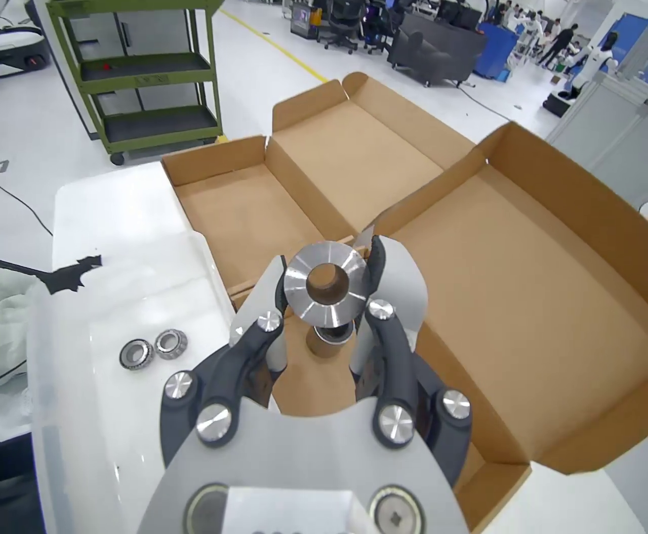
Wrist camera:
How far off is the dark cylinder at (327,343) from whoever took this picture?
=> 11 inches or so.
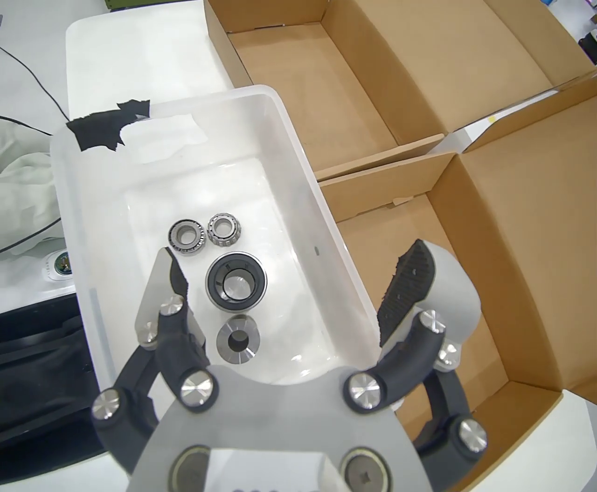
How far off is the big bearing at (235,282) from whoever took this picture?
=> 8 inches or so.
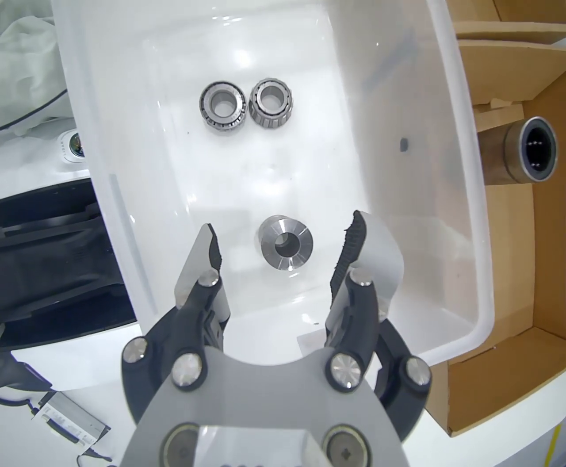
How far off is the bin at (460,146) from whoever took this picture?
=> 4 inches or so.
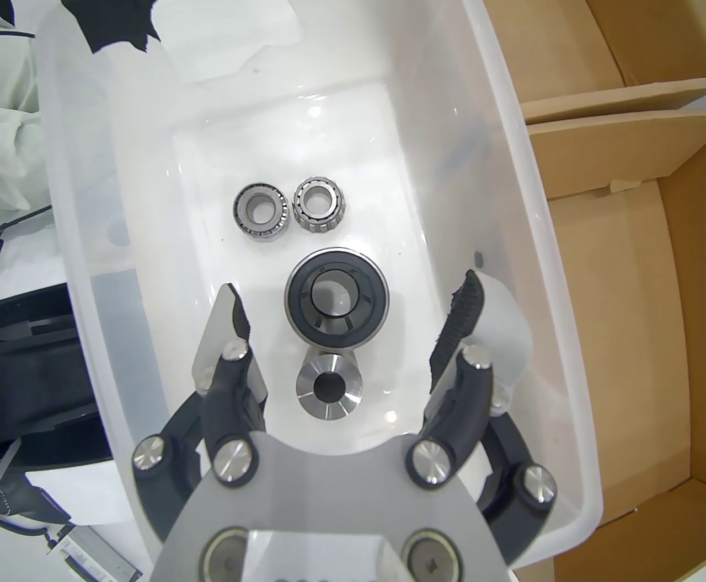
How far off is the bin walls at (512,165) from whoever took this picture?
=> 4 inches or so.
